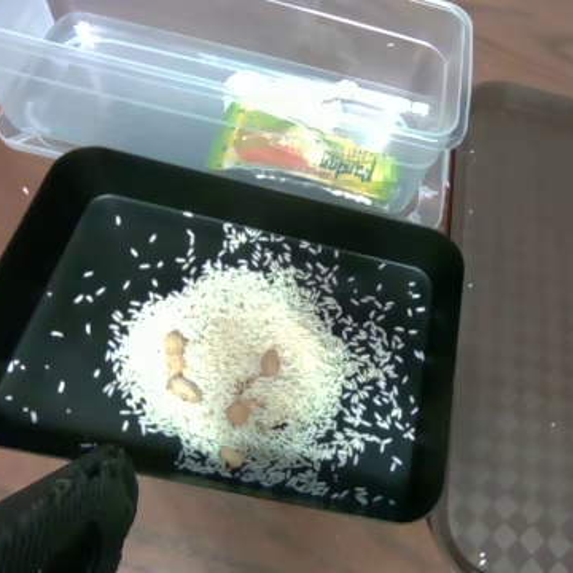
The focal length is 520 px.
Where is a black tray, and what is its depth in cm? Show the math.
Location: (104, 183)
Edge pixels: (177, 479), (236, 181)
Apparent span = √((236 - 177)² + (479 - 181)²) = 304 px
Physical span ≈ 18.9 cm
Distance = focal length × physical span / apparent span = 520 × 18.9 / 304 = 32.3 cm
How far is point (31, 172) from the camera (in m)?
0.364
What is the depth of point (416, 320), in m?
0.367
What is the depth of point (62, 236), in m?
0.336
